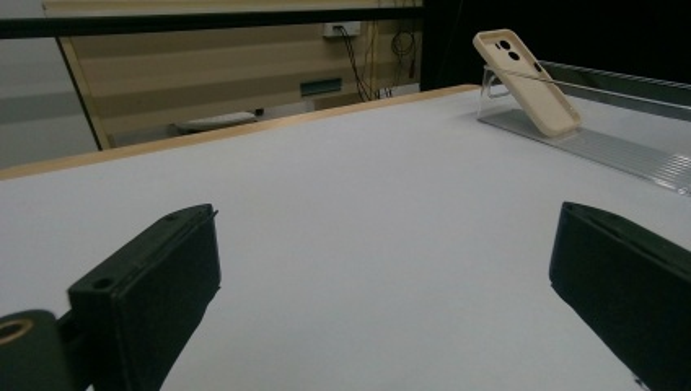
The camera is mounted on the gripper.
In this image, the depth of the beige phone case @ (530, 82) is roughly 46 centimetres.
Of the spot at (357, 92) and the spot at (154, 74), the one with the larger depth is the spot at (357, 92).
The camera's distance to the spot at (23, 30) comes out to 80 centimetres.
